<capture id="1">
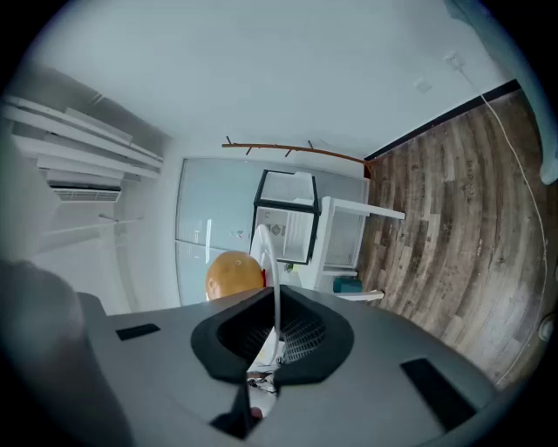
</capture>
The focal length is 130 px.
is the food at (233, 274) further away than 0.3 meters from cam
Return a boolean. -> False
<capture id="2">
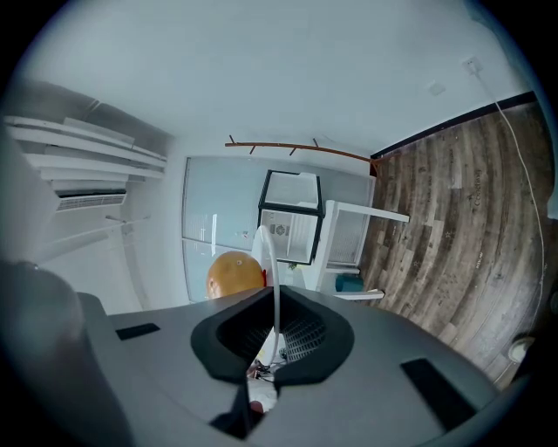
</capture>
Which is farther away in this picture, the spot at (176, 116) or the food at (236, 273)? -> The spot at (176, 116).
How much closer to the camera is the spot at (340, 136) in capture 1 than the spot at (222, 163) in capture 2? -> 0.28 meters.
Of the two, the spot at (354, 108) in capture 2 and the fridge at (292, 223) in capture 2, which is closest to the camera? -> The spot at (354, 108) in capture 2.
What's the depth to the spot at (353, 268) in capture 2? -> 1.46 meters.
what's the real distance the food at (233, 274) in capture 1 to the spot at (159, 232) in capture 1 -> 2.05 meters.
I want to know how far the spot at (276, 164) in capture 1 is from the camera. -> 1.38 meters.
